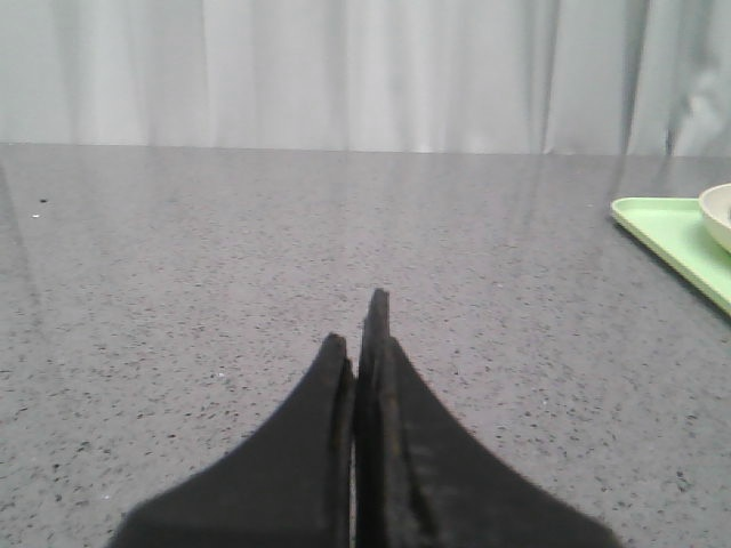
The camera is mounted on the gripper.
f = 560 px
What's the range from the camera to the surface at (x=230, y=474)? Answer in cm. -> 7
Depth reading at the surface at (x=493, y=363)? Answer in cm. -> 29
Which is further off, the surface at (x=45, y=525) or the surface at (x=603, y=405)? -> surface at (x=603, y=405)
Does the surface at (x=471, y=51) sit beyond the 50 cm mark from the camera? -> yep
Compute the norm of the vector from the surface at (x=603, y=405) to the surface at (x=142, y=437). Answer in cm. -> 20
What distance separates the surface at (x=458, y=355) from the camera? Answer in cm. -> 29
Depth to the surface at (x=142, y=437), please. Answer in cm. -> 23
How far is the surface at (x=493, y=363) away from the surface at (x=230, y=474)? Answer in cm. -> 24
